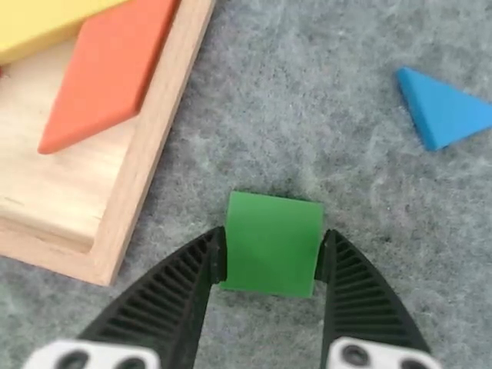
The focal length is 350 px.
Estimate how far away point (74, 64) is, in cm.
12.5
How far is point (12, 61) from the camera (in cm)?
13.1
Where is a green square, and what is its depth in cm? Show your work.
Pixel: (274, 242)
Opposite edges: (266, 293), (278, 197)
Span in pixels = sqrt((278 - 266)^2 + (293 - 197)^2) = 97 px
Real span ≈ 3.6 cm
Depth = focal length * real span / span in pixels = 350 * 3.6 / 97 = 13.0 cm
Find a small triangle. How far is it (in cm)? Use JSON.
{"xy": [446, 115], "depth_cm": 13.6}
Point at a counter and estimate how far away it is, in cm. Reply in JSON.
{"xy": [323, 100], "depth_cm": 14.1}
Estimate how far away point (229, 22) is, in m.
0.139
